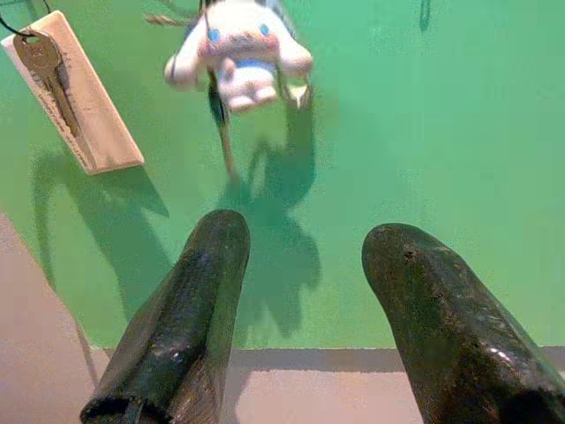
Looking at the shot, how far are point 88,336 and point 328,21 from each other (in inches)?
13.38

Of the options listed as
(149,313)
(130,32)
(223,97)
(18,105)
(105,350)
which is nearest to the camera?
(149,313)

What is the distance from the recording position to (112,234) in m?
0.261

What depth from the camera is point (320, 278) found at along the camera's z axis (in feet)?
0.872

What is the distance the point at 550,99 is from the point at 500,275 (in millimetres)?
124

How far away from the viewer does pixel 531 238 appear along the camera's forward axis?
0.229 metres

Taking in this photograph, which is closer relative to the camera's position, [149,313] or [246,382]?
[149,313]

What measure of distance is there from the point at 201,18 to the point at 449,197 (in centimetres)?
17.2

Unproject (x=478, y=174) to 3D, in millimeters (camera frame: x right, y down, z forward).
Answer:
(119, -20, 209)

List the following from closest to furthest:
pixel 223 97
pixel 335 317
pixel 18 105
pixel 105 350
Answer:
1. pixel 223 97
2. pixel 18 105
3. pixel 335 317
4. pixel 105 350

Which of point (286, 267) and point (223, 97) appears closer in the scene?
point (223, 97)

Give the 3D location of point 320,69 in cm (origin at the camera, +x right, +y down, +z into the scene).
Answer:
(2.3, -7.3, 18.6)

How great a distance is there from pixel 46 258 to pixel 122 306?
0.071 metres

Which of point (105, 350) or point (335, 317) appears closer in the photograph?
point (335, 317)

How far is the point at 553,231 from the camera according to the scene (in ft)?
0.739

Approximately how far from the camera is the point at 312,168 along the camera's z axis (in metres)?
0.217

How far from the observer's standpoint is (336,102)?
194mm

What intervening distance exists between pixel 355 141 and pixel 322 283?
0.378 ft

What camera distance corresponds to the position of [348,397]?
383 millimetres

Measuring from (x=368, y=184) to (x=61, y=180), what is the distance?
202 mm

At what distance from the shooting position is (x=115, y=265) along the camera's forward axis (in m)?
0.279

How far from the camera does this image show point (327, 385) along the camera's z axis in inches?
14.68

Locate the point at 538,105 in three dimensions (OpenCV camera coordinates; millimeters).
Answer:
(138, -54, 185)
